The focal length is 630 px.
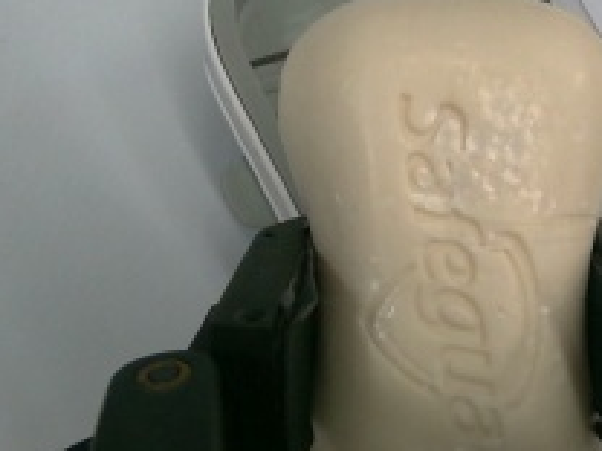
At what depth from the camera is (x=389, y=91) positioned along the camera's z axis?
0.081 m

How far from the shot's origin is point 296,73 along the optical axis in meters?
0.087

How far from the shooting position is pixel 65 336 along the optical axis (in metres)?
0.196

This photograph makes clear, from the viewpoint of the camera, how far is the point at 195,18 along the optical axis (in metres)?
0.215

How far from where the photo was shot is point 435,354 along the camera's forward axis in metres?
0.079

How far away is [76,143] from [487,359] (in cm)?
16.4

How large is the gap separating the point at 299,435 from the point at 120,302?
13.0 centimetres

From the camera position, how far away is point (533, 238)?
0.079 m

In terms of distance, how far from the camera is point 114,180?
20.5 centimetres

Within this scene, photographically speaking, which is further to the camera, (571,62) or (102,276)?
(102,276)

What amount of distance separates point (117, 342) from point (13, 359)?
0.029 metres

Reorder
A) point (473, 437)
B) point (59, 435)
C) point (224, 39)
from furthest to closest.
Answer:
1. point (59, 435)
2. point (224, 39)
3. point (473, 437)

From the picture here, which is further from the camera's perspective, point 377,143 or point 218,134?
point 218,134

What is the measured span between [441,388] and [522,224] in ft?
0.078

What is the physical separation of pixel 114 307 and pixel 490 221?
0.145 meters

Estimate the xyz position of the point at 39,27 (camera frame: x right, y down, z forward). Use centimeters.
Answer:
(-8.2, -6.3, 21.5)

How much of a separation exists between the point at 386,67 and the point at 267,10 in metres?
0.100

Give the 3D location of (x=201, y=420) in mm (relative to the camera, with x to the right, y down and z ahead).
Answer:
(-9, 19, 63)

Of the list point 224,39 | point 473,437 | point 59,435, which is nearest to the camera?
point 473,437

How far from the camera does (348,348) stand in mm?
83

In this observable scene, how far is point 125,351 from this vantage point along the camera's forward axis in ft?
0.641

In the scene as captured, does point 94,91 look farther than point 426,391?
Yes

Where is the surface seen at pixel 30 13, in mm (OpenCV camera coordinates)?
(-85, -68, 215)
